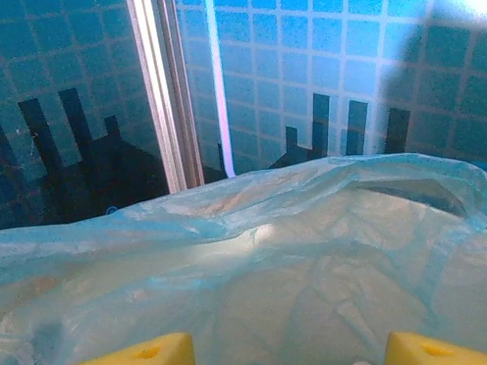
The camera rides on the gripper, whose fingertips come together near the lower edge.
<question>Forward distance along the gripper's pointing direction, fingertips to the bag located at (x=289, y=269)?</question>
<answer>Close to 13.1 centimetres.</answer>
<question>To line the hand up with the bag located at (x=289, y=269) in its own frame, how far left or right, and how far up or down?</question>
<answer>Shift 0.2 centimetres right and 6.8 centimetres down.</answer>
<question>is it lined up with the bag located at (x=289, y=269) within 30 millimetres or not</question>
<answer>Nope</answer>
